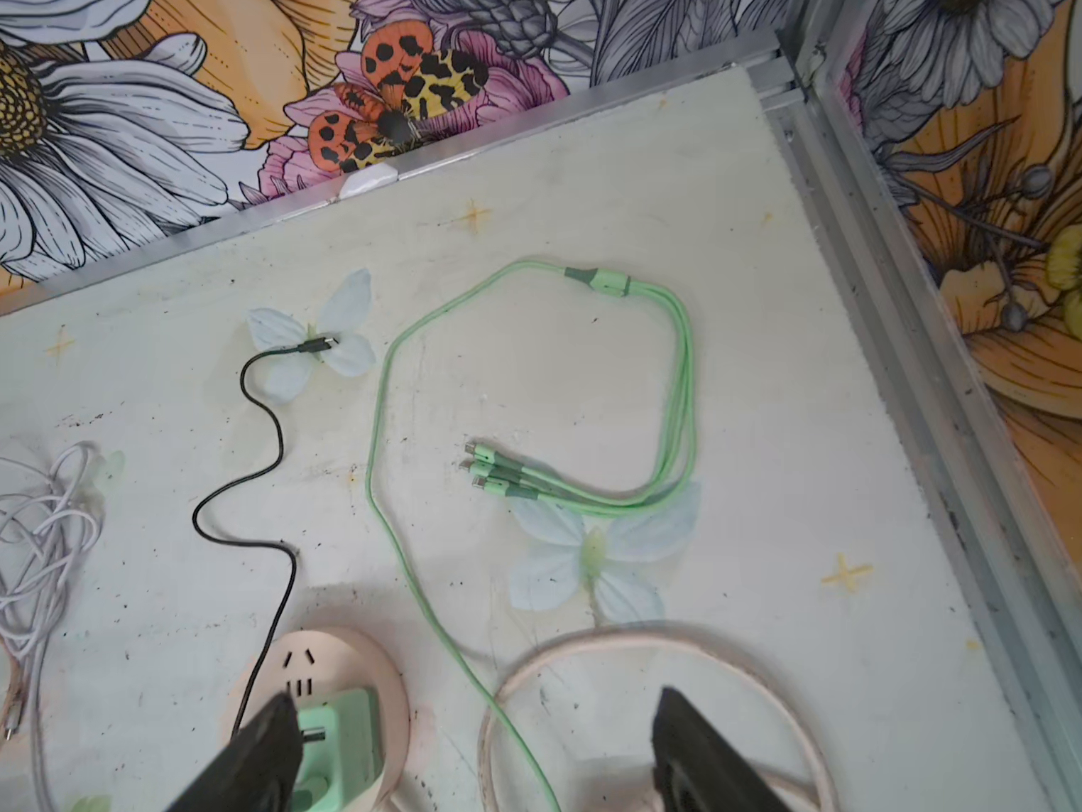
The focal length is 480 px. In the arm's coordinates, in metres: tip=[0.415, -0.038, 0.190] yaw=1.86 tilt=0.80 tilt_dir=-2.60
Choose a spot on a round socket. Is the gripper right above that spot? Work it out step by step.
Round socket: pixel (324, 653)
Spot straight below the gripper: (551, 644)
Offset right in the image: about -0.120 m
Offset up in the image: about -0.004 m
Image right, in the arm's axes = (cos(yaw), sin(yaw)) = (cos(1.86), sin(1.86)) = (-0.285, 0.958)
Image up, in the arm's axes = (-sin(yaw), cos(yaw)) = (-0.958, -0.285)
Move = offset right * image right + offset up * image up = -0.120 * (-0.285, 0.958) + (-0.004) * (-0.958, -0.285) = (0.038, -0.114) m
New position = tip + move = (0.415, -0.038) + (0.038, -0.114) = (0.453, -0.152) m
Length of the move = sqrt(0.038^2 + (-0.114)^2) = 0.120 m
Lined up (within 0.02 m)? 0.120 >= 0.02, so no
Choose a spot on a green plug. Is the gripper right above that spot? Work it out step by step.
Green plug: pixel (338, 730)
Spot straight below the gripper: (551, 644)
Offset right in the image: about -0.085 m
Offset up in the image: about -0.028 m
Image right, in the arm's axes = (cos(yaw), sin(yaw)) = (cos(1.86), sin(1.86)) = (-0.285, 0.958)
Image up, in the arm's axes = (-sin(yaw), cos(yaw)) = (-0.958, -0.285)
Move = offset right * image right + offset up * image up = -0.085 * (-0.285, 0.958) + (-0.028) * (-0.958, -0.285) = (0.051, -0.073) m
New position = tip + move = (0.415, -0.038) + (0.051, -0.073) = (0.466, -0.111) m
Length of the move = sqrt(0.051^2 + (-0.073)^2) = 0.089 m
Lined up (within 0.02 m)? 0.089 >= 0.02, so no
